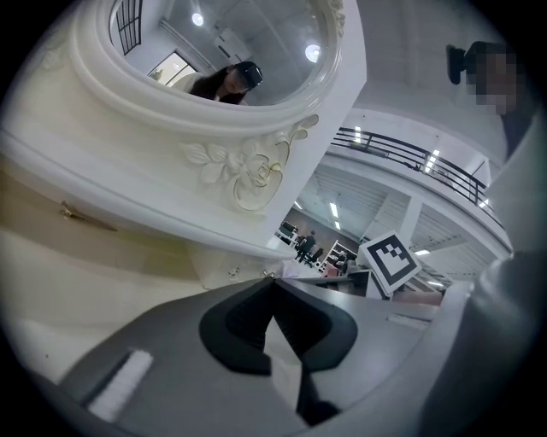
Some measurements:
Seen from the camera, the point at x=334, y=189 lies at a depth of 346.8cm.
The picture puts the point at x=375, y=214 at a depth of 315.2cm.
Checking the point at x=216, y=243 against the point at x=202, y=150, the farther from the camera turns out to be the point at x=202, y=150.
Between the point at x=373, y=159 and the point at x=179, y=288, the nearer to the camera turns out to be the point at x=179, y=288.
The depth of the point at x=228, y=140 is 18.3cm.
